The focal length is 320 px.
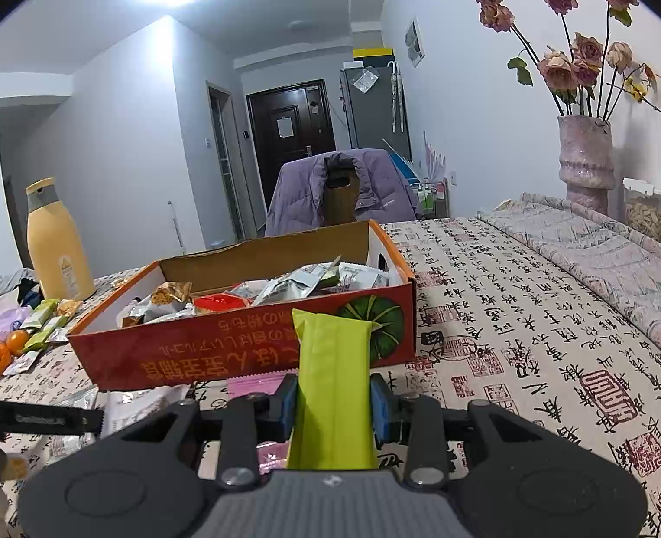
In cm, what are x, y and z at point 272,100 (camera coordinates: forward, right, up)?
(424.7, -84.8, 249.2)

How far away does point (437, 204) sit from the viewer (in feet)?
6.491

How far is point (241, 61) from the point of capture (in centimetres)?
382.9

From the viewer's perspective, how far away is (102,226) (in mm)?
2674

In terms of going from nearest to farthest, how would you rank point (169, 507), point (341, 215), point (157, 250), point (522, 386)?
point (169, 507) < point (522, 386) < point (341, 215) < point (157, 250)

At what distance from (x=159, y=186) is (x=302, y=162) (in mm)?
1993

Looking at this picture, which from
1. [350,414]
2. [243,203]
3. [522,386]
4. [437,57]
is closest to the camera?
[350,414]

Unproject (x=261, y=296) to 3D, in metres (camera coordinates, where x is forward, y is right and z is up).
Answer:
(0.289, -0.063, -0.024)

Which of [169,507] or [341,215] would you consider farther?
[341,215]

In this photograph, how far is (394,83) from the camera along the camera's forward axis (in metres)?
2.646

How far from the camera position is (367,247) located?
0.441 metres

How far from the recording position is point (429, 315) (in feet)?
1.011

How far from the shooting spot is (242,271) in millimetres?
449

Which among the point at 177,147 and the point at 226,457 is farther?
the point at 177,147

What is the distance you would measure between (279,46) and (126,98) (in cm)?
239.4

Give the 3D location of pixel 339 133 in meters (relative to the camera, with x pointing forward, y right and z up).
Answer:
(4.417, 0.130, 1.980)

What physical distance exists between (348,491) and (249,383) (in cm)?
19.3

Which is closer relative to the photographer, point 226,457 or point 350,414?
point 226,457

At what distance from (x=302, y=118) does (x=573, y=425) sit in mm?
4818

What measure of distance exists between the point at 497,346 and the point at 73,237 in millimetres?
818

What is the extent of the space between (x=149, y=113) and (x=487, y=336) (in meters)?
3.117

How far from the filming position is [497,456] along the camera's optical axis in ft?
0.174

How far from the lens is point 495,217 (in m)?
0.610
